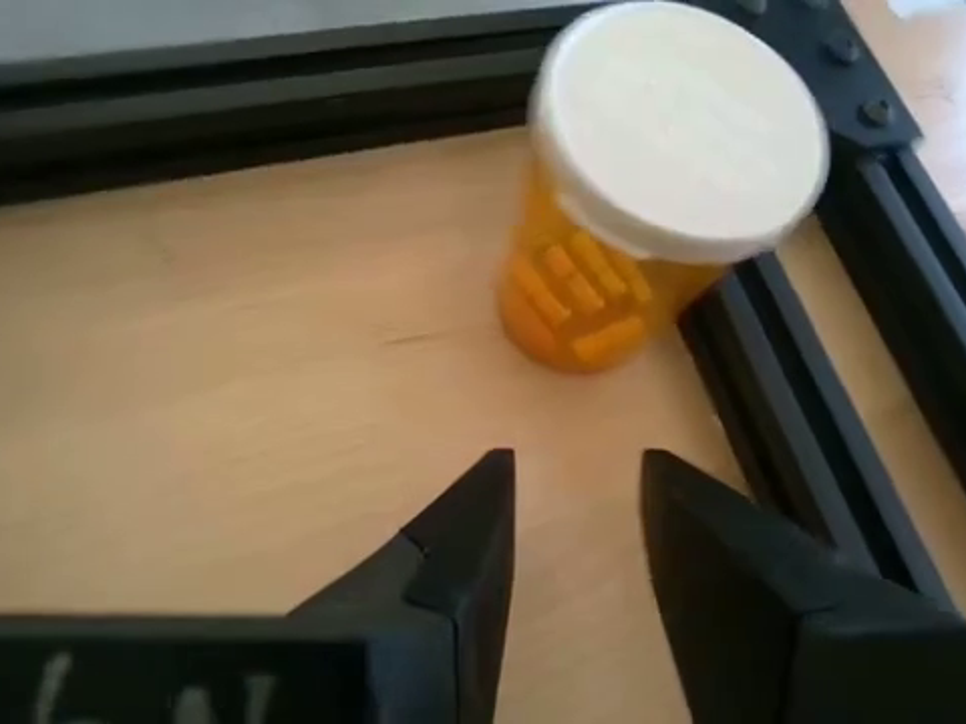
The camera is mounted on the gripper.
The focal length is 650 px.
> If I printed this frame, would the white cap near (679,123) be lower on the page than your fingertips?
No.
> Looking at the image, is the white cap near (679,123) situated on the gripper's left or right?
For the white cap near (679,123), it's right.
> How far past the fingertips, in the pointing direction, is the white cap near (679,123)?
Close to 0.6 cm.
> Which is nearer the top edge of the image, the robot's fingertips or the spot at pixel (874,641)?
The robot's fingertips are closer to the top edge than the spot at pixel (874,641).
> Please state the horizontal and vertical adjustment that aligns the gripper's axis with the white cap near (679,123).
Shift 1.3 cm right and 5.5 cm up.
